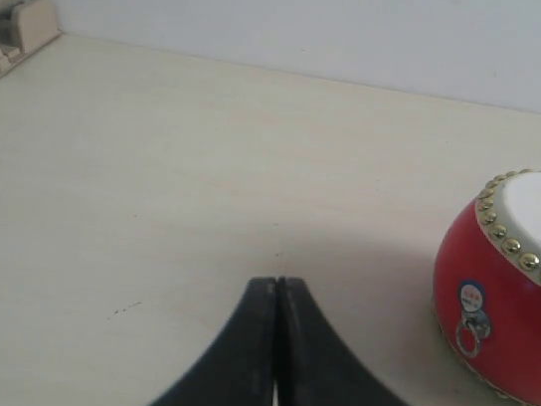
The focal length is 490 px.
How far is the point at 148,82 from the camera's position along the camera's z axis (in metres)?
0.60

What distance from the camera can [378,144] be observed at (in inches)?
21.35

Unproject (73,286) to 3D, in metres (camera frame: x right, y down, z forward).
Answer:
(-0.134, 0.056, 0.340)

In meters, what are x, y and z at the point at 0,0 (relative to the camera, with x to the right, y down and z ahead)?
(-0.329, -0.247, 0.597)

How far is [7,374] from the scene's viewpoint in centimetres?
28.6

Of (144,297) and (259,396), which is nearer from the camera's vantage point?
(259,396)

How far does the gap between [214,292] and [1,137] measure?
274 mm

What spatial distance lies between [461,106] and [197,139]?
1.201 ft

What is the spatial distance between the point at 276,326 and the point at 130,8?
0.64m

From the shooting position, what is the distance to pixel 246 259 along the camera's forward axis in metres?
0.38

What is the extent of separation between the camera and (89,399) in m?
0.28

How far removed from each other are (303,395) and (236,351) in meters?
0.02

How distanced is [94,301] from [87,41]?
0.47 metres

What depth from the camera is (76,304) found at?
0.33 meters

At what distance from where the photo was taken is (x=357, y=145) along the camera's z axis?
0.54 metres

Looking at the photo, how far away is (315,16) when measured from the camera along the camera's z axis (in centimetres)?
61.8

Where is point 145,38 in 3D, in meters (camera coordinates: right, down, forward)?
(-0.171, -0.225, 0.667)

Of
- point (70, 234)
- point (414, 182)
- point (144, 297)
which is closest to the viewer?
point (144, 297)

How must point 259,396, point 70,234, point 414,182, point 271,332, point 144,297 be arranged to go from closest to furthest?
1. point 259,396
2. point 271,332
3. point 144,297
4. point 70,234
5. point 414,182

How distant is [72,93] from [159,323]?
0.34 m

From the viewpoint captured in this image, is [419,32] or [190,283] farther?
[419,32]

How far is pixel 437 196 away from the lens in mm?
474

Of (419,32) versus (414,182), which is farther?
(419,32)
